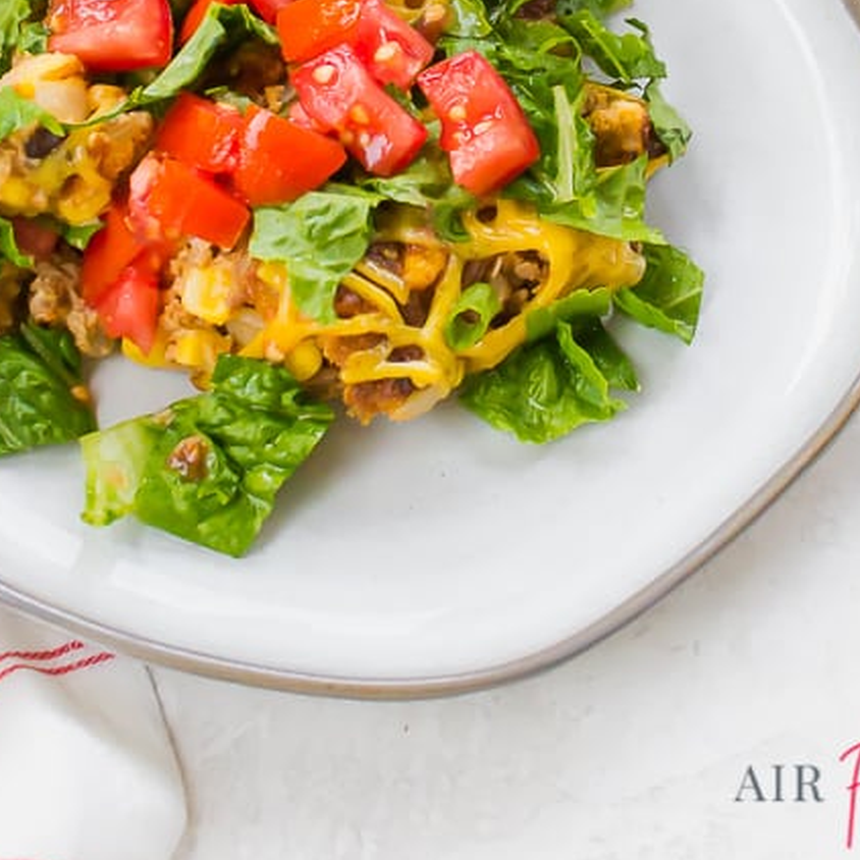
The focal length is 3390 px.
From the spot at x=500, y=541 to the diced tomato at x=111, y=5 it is fourteen centimetres.
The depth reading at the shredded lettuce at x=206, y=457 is sixty-nine centimetres.
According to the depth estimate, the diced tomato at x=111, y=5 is seventy-two centimetres from the camera.
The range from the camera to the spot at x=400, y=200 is seventy centimetres.
